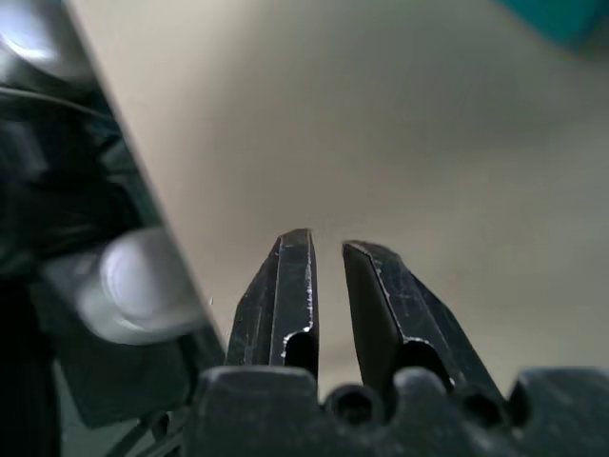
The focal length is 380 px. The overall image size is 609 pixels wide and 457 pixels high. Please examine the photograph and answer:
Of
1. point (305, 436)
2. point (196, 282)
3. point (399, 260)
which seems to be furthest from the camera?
point (196, 282)

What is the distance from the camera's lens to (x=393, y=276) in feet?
0.243

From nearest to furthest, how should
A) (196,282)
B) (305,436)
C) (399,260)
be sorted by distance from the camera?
(305,436) → (399,260) → (196,282)

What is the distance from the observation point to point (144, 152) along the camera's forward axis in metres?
0.190

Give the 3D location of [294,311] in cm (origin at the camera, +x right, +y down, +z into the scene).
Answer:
(-0.1, 1.5, 6.5)

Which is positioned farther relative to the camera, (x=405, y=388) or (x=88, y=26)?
(x=88, y=26)

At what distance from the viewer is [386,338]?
0.067 metres

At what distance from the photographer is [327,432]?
0.168 ft

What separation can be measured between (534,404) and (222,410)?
4.5 cm

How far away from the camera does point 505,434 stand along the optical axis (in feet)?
0.171

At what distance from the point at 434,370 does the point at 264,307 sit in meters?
0.030

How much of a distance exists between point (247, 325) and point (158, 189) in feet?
0.464

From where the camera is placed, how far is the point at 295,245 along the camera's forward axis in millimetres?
81

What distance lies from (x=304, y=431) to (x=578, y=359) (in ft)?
0.355

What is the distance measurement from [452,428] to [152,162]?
0.176 metres

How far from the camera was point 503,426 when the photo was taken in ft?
0.180

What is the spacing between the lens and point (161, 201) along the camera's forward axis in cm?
18.5

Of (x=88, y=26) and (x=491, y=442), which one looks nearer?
(x=491, y=442)

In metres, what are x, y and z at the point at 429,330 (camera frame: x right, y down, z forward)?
(0.022, 0.018, 0.064)

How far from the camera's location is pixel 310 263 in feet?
0.247

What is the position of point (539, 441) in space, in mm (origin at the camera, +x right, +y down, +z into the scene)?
(32, 29, 50)

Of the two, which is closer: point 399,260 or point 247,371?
point 247,371

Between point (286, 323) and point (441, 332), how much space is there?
0.087ft
